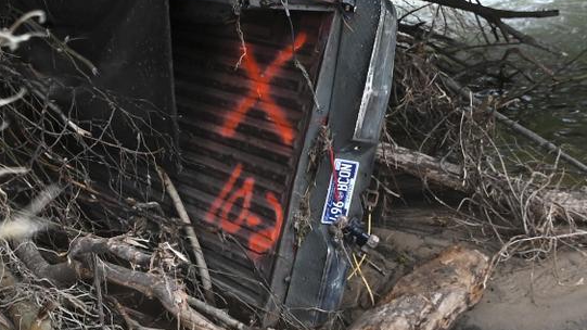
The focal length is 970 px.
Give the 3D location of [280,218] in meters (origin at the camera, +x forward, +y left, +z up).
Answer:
(4.71, 0.06, -0.26)

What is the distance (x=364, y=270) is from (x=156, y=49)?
1656 mm

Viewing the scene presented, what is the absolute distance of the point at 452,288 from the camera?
194 inches

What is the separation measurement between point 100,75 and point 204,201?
87 cm

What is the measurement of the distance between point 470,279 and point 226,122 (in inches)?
59.0

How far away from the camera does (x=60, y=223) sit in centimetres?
480

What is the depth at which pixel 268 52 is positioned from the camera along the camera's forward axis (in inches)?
192

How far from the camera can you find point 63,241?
16.8 ft

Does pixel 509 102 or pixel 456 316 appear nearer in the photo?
pixel 456 316

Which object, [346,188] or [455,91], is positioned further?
[455,91]

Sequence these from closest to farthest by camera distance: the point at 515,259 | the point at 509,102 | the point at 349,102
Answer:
the point at 349,102 < the point at 515,259 < the point at 509,102

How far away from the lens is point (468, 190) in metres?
5.92

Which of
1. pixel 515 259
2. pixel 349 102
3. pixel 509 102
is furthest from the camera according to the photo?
pixel 509 102

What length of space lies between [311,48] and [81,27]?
1489 mm

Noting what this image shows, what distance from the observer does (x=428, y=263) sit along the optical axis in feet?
17.1

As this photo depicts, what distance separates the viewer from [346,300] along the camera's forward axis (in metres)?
5.19

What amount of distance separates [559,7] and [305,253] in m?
8.23

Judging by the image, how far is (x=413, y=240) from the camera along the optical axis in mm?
5857

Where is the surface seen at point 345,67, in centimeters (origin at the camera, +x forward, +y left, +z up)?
(466, -25, 47)

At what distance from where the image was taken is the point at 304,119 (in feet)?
15.3

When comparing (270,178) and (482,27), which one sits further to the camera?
(482,27)

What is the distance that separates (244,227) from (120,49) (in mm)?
1159

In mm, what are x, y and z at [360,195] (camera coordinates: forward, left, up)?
(4919, -340, -154)
